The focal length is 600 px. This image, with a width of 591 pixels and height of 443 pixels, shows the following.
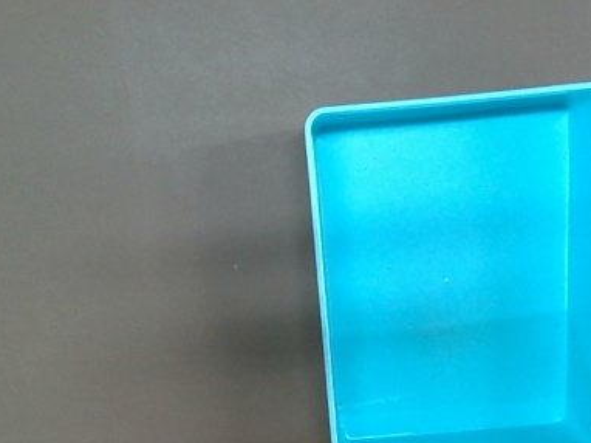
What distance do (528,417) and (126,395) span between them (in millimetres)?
386

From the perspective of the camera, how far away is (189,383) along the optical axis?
557mm

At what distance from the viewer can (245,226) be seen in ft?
1.767

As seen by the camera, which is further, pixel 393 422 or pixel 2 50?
pixel 393 422

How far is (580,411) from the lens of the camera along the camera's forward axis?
533 millimetres

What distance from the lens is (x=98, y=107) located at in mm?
524

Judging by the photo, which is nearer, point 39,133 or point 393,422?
point 39,133

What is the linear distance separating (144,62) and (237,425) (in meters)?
0.342

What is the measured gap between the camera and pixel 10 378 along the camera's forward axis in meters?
0.555

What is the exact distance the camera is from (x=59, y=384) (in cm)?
55.6

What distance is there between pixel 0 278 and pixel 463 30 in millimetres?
464

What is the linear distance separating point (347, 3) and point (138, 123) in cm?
20.4

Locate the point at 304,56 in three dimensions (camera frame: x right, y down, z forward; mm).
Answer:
(7, -138, 521)

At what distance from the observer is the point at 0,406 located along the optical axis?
0.558 m

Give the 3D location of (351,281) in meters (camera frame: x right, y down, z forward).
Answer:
(0.051, 0.055, 0.544)

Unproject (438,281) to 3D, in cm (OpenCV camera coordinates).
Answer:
(13.0, 5.5, 54.4)

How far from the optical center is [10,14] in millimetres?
514

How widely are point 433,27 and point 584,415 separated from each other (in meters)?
0.366

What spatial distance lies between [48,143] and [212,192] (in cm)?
15.0

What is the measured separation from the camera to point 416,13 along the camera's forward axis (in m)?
0.517
